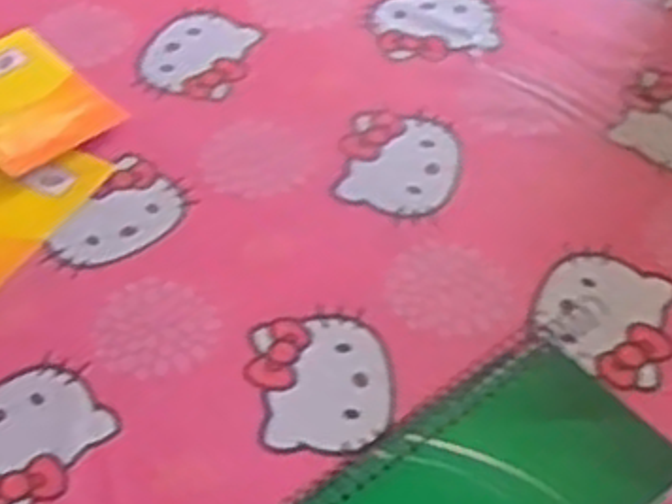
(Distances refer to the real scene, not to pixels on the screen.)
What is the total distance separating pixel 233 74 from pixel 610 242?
271mm

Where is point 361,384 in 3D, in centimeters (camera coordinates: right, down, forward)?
(1.3, 6.5, 60.4)

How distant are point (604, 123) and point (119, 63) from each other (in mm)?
310

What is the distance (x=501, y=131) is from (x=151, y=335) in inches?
9.48

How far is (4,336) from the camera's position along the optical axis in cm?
63.6

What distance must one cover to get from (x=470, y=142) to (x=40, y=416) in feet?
0.956

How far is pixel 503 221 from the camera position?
0.664 m

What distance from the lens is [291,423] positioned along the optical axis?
0.587 metres

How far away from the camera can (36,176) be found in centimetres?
71.1

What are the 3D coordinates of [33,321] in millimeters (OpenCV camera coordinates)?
(-157, 36, 639)

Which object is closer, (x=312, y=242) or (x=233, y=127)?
(x=312, y=242)

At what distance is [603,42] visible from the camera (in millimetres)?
765

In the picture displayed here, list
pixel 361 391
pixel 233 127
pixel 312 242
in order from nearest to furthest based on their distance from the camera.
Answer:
pixel 361 391
pixel 312 242
pixel 233 127

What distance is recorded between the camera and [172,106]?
29.93 inches

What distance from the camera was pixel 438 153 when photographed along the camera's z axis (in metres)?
0.708

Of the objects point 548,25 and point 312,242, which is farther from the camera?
point 548,25

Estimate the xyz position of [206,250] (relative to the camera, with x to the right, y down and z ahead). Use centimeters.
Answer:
(-7.1, -0.1, 66.9)

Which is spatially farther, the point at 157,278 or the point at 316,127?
the point at 316,127

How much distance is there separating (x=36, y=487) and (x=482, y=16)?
0.413 m

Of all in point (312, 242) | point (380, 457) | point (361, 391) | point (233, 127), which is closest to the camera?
point (380, 457)

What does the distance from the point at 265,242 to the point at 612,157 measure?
0.208 meters

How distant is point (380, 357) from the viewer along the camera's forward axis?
0.616m

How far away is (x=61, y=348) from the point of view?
0.625m
